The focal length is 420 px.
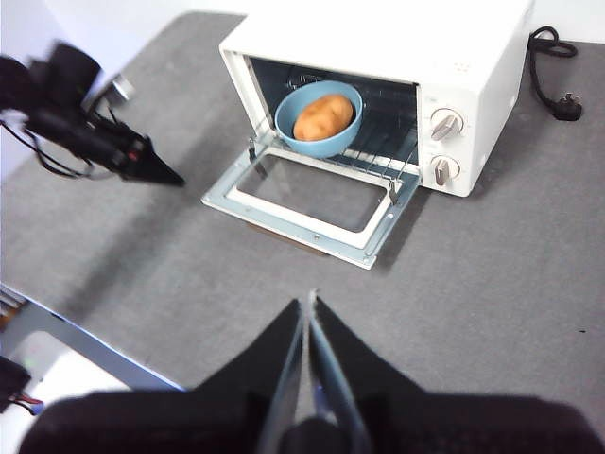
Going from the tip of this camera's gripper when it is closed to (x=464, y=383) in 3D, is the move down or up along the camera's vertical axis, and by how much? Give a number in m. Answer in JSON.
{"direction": "down", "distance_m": 0.147}

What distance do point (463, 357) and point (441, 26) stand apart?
1.258ft

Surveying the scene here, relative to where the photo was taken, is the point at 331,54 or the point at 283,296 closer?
the point at 331,54

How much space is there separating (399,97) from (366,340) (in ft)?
1.136

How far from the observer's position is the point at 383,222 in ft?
1.844

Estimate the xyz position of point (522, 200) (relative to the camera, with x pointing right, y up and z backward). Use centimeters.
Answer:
(28.8, 3.4, -58.2)

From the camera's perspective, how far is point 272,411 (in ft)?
0.250

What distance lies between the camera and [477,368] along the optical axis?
47.4cm

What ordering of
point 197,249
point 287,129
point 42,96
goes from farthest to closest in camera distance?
point 197,249
point 287,129
point 42,96

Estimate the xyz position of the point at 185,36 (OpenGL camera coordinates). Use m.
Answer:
(-0.301, 0.459, -1.038)

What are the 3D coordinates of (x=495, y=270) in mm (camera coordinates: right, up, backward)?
(231, -57, -533)

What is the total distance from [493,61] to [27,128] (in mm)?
536

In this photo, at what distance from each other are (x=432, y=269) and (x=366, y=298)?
94mm

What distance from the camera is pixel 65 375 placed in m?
0.583

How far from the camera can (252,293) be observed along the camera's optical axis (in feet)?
1.948

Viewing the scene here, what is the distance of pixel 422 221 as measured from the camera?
600mm

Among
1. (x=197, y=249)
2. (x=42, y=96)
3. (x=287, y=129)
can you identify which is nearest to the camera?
(x=42, y=96)

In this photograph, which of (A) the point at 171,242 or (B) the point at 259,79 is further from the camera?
(A) the point at 171,242

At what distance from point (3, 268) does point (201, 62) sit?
56.7 centimetres

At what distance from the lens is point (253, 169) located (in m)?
0.729

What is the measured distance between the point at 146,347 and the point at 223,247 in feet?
0.574

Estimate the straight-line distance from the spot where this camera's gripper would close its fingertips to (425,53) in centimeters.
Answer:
43.1

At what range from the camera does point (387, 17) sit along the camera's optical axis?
539mm

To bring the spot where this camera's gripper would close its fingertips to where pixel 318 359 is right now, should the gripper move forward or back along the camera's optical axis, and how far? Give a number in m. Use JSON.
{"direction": "back", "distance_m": 0.028}

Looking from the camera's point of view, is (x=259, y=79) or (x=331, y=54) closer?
(x=331, y=54)

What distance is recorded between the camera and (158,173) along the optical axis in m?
0.638

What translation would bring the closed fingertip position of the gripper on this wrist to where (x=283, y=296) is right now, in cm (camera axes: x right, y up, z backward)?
(-3.7, -7.1, -44.7)
